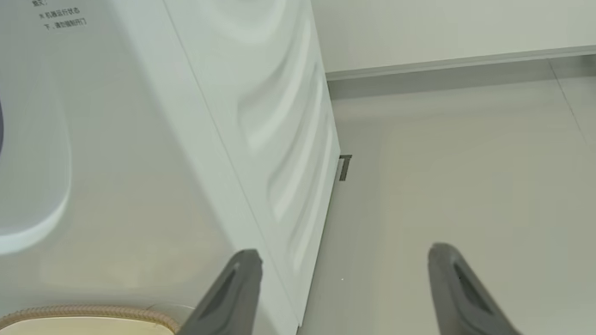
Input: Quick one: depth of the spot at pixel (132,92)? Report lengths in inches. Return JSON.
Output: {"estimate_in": 11.7}
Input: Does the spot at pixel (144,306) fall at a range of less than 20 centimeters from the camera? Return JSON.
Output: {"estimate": false}
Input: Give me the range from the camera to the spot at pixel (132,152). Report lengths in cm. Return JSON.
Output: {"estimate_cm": 33.3}
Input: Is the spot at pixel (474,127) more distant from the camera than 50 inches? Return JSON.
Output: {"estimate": false}
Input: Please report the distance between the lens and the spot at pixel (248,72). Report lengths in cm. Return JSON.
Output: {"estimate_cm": 43.2}
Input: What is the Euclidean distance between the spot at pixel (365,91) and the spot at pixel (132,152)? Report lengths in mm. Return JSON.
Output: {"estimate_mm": 786}
